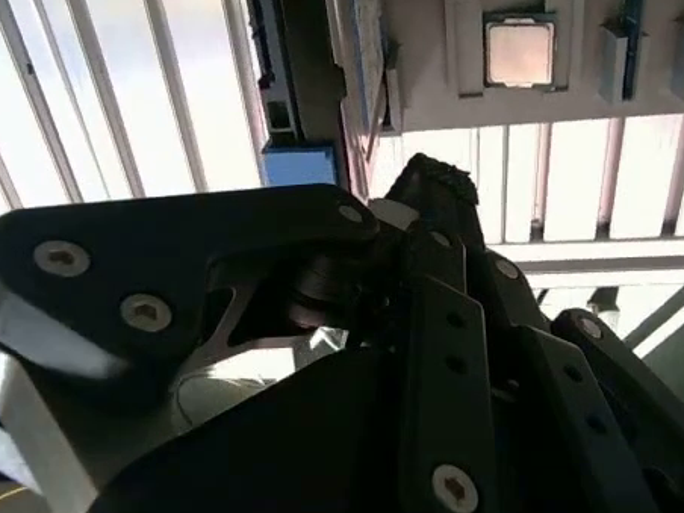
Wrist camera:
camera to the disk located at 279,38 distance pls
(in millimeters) Estimated at 157 mm.
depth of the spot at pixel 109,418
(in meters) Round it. 0.07 m from the camera.
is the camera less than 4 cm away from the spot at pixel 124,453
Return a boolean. false
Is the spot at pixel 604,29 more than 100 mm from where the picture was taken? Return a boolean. true
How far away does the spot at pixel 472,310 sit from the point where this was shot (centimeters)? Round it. Looks like 10 cm.
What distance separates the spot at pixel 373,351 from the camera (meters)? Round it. 0.09 m.
